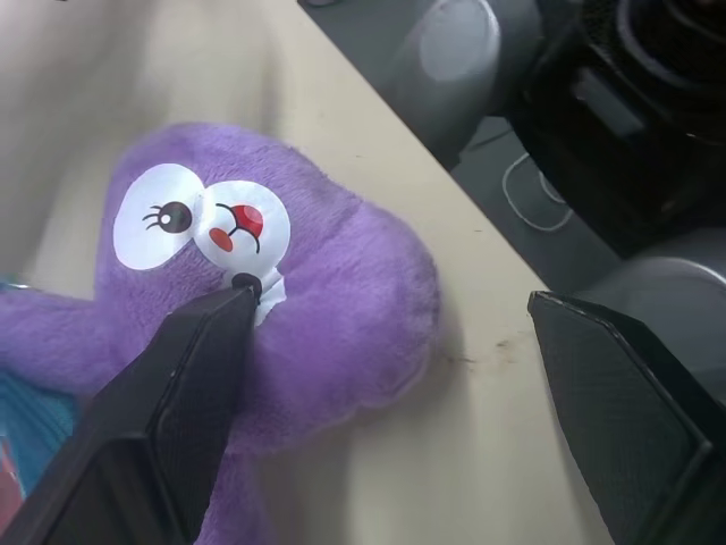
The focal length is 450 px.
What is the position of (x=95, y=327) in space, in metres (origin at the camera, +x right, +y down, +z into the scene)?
(-0.062, 0.012, 0.102)

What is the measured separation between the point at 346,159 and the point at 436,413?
8.5 centimetres

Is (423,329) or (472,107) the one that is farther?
(472,107)

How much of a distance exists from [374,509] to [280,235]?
0.066m

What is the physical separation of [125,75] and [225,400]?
154 mm

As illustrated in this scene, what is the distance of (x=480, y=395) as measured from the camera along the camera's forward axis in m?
0.107

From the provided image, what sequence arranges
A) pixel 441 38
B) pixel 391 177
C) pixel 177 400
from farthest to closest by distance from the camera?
pixel 441 38 → pixel 391 177 → pixel 177 400

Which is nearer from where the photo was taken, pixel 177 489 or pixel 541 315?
pixel 177 489

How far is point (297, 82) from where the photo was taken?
0.531 ft

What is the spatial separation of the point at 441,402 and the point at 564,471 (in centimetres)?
3.0

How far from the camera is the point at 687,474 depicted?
0.057m

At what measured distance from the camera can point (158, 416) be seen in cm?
5.8

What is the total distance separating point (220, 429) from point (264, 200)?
0.051m

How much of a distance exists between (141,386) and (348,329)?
40mm

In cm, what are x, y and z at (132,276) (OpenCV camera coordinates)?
(-5.2, 0.0, 9.9)

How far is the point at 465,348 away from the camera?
11.2 centimetres

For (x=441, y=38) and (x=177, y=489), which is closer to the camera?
(x=177, y=489)

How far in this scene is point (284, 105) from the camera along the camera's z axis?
15.9 centimetres

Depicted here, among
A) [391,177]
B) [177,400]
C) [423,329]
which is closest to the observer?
[177,400]

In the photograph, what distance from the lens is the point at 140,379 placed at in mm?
64

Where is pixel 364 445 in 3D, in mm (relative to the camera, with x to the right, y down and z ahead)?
(0, 41, 106)

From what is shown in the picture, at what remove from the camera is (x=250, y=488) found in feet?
0.313

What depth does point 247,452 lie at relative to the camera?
94mm
